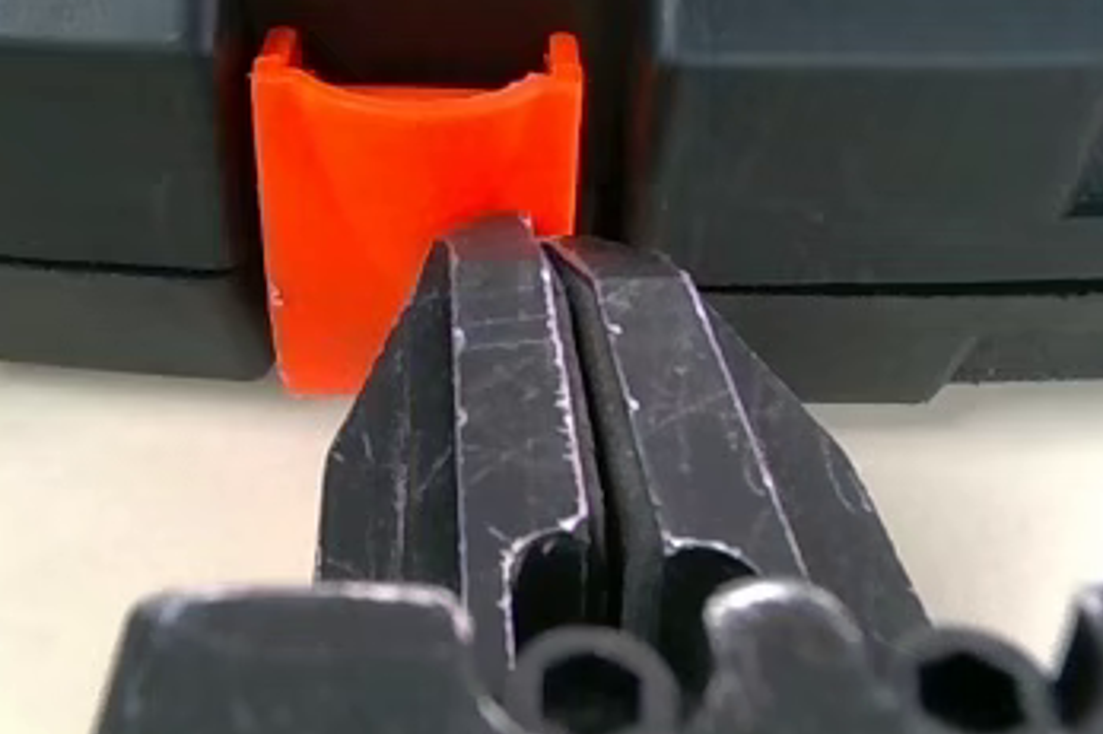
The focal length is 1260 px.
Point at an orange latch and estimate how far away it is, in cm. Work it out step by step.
Position in the image: (363, 169)
Edges: (262, 211), (573, 211)
Size in the image = 573 - 262 = 311 px
True size ≈ 2.7 cm
Depth = focal length × true size / size in the image = 1260 × 2.7 / 311 = 10.9 cm
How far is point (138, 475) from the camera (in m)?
0.137
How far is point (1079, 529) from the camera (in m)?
0.132
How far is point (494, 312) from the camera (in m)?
0.080
